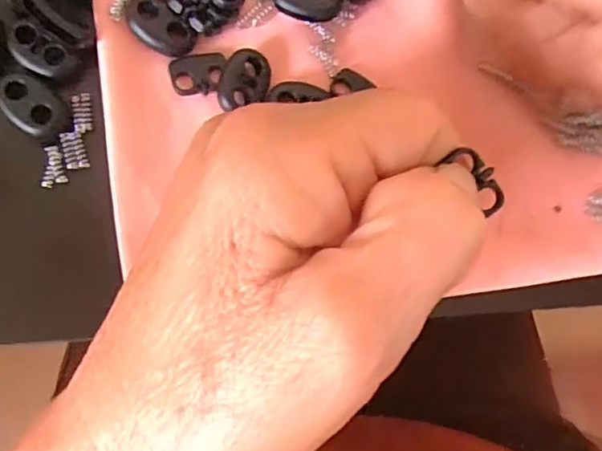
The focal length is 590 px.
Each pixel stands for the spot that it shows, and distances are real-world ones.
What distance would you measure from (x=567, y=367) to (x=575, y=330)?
7.4 cm

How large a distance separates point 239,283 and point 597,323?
116.9cm

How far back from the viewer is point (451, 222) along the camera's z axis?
0.352ft

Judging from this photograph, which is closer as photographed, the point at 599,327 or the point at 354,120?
the point at 354,120

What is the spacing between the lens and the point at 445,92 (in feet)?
0.624

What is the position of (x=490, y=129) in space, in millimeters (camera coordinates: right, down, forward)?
(62, -31, 190)

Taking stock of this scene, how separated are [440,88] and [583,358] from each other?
42.86 inches

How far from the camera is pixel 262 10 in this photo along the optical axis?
0.186 meters

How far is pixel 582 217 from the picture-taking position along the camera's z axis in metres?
0.193

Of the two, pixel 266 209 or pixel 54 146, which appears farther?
pixel 54 146

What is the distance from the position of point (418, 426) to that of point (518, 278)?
18.0cm

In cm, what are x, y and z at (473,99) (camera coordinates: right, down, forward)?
(5.6, -4.1, 19.0)

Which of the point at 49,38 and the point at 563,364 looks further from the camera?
the point at 563,364

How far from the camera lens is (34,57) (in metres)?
0.173

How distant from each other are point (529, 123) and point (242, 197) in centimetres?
12.4

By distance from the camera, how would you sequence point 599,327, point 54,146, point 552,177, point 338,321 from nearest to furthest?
1. point 338,321
2. point 54,146
3. point 552,177
4. point 599,327

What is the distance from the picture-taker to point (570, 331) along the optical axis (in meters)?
1.132

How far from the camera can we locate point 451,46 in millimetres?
191

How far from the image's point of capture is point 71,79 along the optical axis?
0.176m

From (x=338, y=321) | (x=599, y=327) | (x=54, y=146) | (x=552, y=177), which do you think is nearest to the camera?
(x=338, y=321)

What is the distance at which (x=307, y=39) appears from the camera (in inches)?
7.34

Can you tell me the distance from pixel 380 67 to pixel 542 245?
0.078 m

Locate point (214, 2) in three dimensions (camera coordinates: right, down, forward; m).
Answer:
(-0.027, -0.069, 0.180)
